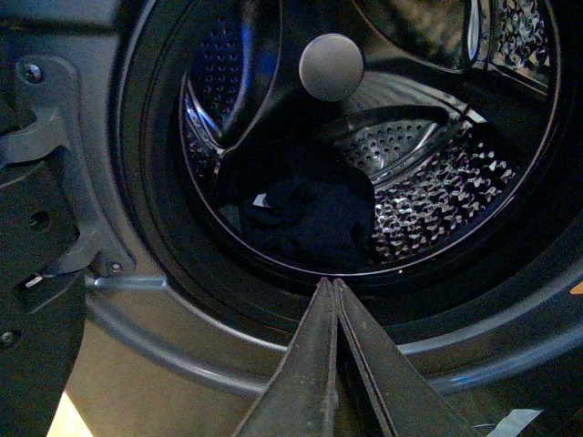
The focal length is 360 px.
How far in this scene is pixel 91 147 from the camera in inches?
8.53

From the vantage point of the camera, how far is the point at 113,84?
7.82 inches

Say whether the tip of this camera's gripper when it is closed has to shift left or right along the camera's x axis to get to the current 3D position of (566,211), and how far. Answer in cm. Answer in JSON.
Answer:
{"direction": "right", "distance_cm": 21.6}

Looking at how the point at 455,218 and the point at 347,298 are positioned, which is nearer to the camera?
the point at 347,298

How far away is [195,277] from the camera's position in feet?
0.92

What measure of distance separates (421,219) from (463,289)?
295mm

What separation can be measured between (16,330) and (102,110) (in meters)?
0.14

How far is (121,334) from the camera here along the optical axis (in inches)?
11.97

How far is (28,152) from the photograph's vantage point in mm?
188

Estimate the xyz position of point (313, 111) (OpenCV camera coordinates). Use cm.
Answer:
(4.1, -20.3, 65.5)

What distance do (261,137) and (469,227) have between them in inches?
15.91

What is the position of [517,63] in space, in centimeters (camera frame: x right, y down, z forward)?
(32.4, -23.0, 51.4)

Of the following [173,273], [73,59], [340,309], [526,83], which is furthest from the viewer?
[526,83]

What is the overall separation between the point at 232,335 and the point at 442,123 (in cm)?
58.4

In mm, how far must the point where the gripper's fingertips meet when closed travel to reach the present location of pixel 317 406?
45

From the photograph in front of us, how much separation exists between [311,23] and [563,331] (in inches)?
20.85

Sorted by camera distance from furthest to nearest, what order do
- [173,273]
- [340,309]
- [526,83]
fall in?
[526,83]
[173,273]
[340,309]

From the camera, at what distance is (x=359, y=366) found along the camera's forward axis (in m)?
0.07

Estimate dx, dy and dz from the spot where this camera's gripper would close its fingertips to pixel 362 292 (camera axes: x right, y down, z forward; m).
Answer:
(0.067, 0.056, 0.293)

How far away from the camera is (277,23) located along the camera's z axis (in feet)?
1.85

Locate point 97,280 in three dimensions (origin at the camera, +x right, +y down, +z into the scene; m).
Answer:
(-0.148, 0.044, 0.278)

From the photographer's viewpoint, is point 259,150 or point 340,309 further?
point 259,150

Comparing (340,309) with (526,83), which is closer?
(340,309)

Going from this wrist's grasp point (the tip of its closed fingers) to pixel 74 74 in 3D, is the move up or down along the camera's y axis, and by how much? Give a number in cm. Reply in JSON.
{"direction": "up", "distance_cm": 9.8}

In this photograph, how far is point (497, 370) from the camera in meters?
0.36

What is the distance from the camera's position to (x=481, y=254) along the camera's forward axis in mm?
357

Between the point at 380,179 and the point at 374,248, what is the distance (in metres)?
0.18
